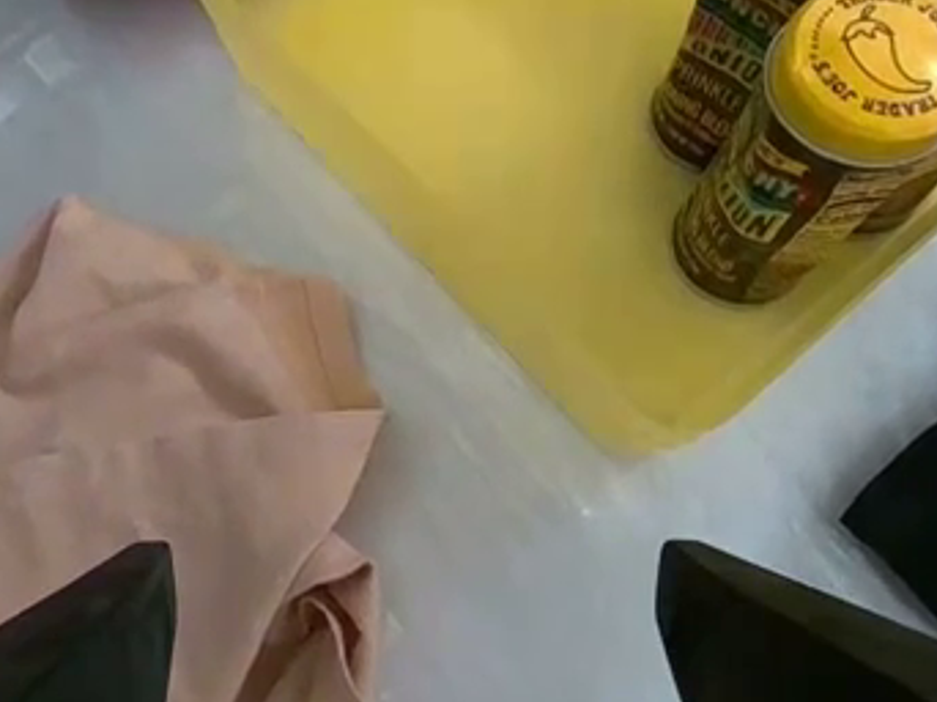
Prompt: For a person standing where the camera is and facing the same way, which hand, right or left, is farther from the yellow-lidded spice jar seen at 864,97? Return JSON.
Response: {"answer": "left"}

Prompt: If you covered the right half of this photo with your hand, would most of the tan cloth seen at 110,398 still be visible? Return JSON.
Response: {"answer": "yes"}

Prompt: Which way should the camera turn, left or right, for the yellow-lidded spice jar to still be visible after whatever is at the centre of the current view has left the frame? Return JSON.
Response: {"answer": "right"}

